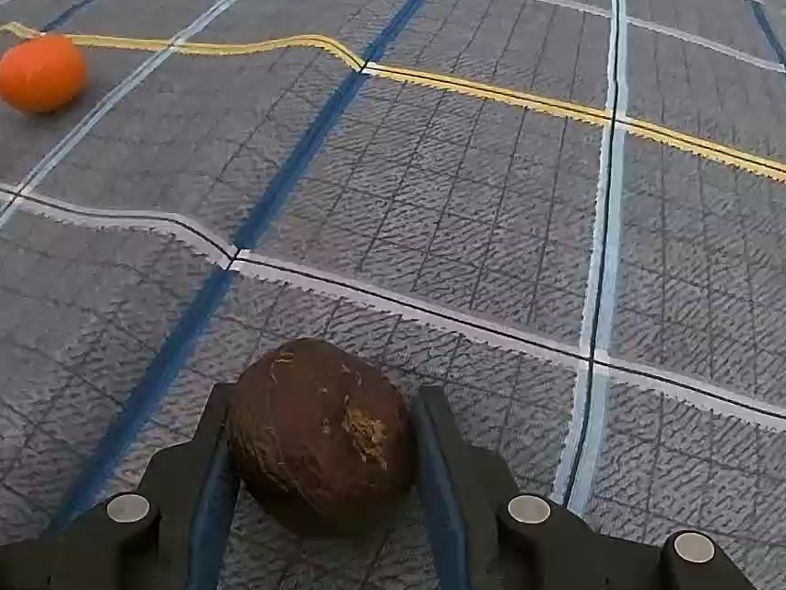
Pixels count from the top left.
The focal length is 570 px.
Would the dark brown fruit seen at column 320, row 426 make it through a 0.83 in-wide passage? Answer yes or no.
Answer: No.
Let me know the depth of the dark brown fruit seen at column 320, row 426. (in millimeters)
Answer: 98 mm.
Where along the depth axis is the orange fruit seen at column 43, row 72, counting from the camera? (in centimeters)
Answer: 21.1 cm.
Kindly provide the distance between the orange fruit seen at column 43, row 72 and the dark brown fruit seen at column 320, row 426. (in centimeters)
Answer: 19.5 cm.
